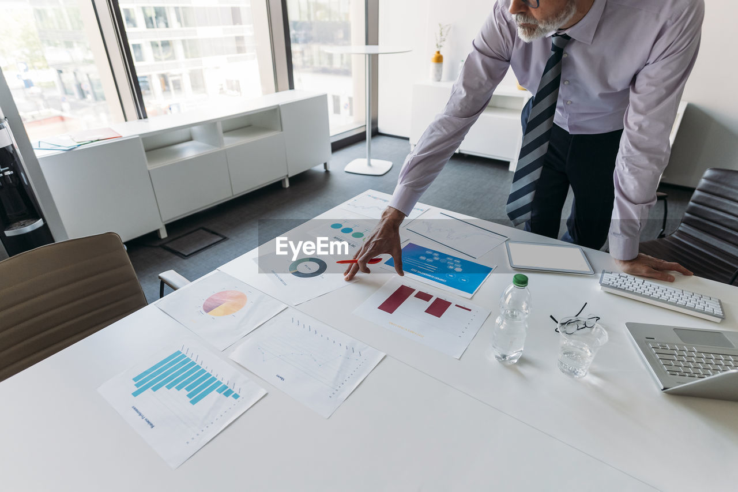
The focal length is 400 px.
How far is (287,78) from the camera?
4207 mm

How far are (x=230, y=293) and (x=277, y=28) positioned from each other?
3.62 m

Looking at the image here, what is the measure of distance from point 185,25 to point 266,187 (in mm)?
1466

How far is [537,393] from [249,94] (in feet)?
12.9

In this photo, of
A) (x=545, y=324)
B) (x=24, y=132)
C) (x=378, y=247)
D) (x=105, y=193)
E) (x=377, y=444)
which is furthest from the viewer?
(x=105, y=193)

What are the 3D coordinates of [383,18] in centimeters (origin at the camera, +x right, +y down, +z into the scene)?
(17, -270, 480)

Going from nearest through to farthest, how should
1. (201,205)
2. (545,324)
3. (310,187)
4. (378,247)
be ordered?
(545,324) < (378,247) < (201,205) < (310,187)

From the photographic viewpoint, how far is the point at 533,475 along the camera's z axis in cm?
74

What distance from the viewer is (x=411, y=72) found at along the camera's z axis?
489 centimetres

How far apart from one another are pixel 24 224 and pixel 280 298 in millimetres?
1628

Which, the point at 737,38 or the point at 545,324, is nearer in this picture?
the point at 545,324

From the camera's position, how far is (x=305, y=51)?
4.46 meters

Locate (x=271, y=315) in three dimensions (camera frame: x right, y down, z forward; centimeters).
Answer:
(-27, 19, 113)

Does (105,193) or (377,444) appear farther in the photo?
(105,193)

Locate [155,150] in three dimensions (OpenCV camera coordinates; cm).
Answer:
(-168, -75, 319)

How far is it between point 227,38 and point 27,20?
59.5 inches

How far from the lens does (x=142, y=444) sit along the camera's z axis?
0.80 m

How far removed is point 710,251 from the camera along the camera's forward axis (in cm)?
179

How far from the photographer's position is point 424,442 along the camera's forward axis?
0.80 metres

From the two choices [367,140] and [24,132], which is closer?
[24,132]

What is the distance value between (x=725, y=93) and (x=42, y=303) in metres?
4.68

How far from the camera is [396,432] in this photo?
0.82m

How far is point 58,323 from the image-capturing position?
1294mm
